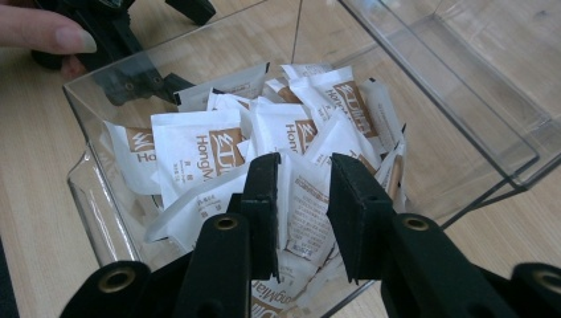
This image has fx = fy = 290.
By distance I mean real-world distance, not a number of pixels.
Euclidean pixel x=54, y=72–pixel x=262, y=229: 27.9cm
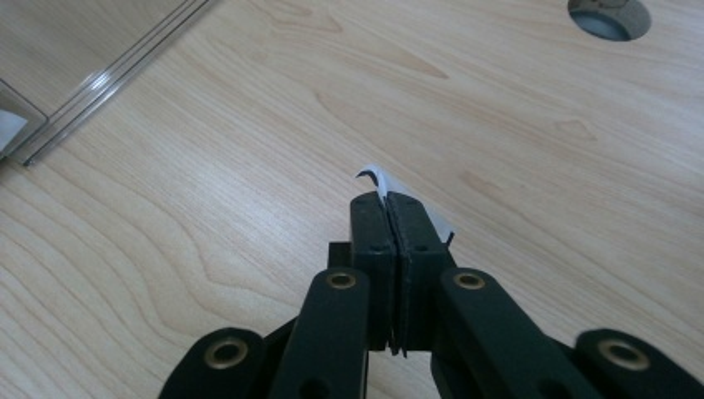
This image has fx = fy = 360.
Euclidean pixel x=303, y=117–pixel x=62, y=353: 14.9cm
